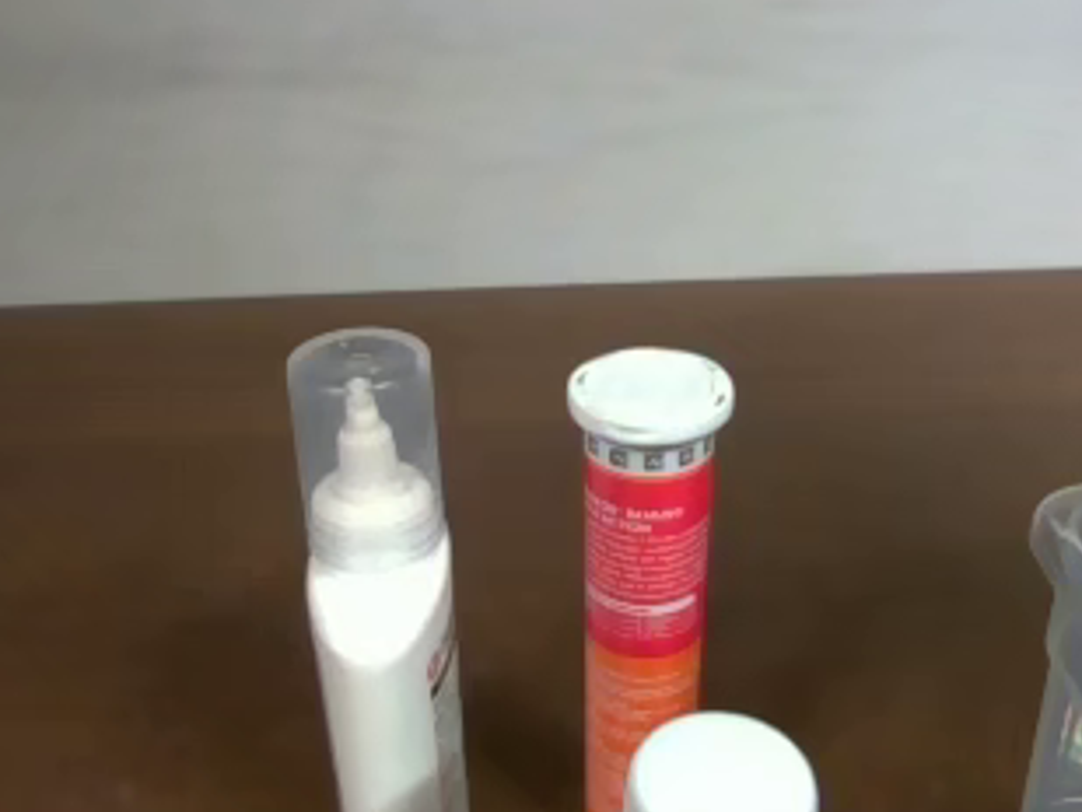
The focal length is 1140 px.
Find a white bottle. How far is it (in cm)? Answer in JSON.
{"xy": [379, 572], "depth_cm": 24.3}
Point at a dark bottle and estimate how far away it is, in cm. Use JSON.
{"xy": [723, 796], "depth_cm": 17.5}
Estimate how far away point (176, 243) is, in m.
0.61
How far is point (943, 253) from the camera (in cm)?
62.4
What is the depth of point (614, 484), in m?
0.24
